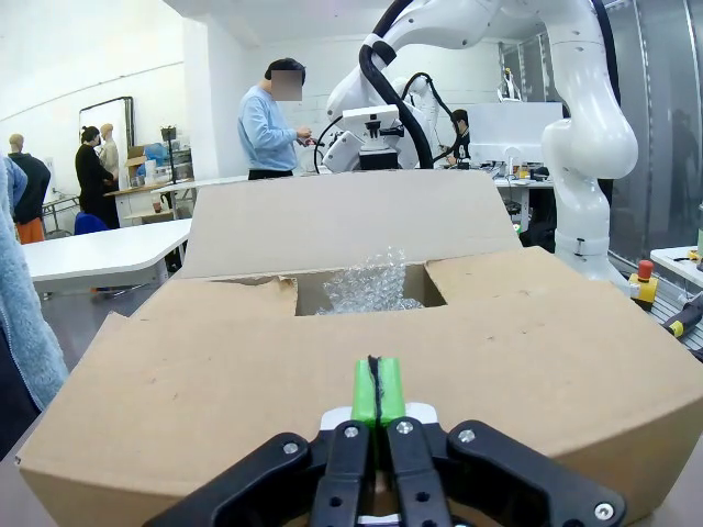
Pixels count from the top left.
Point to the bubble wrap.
(368, 284)

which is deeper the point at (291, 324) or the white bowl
The camera can't see the white bowl from here.

